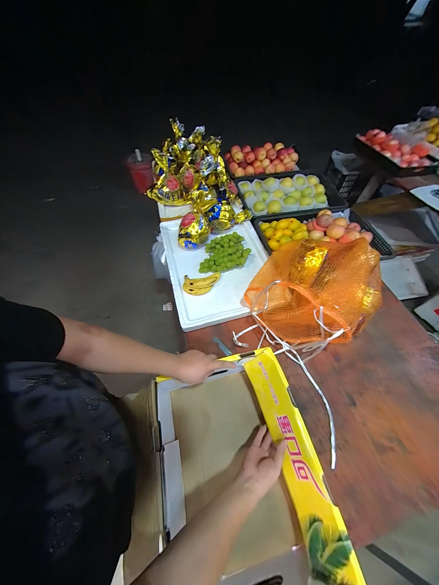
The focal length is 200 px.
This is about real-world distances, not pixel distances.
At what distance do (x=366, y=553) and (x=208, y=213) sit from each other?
1678 millimetres

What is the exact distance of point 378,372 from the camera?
69.1cm

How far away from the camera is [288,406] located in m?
0.490

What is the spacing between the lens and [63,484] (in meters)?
0.190

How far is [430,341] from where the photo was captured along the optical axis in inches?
29.85

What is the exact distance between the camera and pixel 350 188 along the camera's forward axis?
2.040m

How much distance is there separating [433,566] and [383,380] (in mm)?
720

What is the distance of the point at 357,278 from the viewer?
0.583 m

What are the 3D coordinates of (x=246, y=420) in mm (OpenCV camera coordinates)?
(82, 382, 592)

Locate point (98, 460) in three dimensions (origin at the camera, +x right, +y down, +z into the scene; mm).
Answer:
(-147, 205, 241)

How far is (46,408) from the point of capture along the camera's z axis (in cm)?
22.0

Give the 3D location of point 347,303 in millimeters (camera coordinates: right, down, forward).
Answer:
(367, 31, 568)

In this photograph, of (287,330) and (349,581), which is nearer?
(349,581)

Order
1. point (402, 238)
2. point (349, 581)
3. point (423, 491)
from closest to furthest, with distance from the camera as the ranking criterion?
point (349, 581) → point (423, 491) → point (402, 238)

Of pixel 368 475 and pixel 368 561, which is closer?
pixel 368 475

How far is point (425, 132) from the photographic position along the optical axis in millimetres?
1497

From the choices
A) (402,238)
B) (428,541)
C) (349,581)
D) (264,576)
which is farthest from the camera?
(402,238)

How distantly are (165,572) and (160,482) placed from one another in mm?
165

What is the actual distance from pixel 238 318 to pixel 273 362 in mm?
259

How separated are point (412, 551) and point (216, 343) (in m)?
1.105

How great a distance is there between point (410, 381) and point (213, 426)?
67.9cm

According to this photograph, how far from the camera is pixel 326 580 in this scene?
1.191 ft
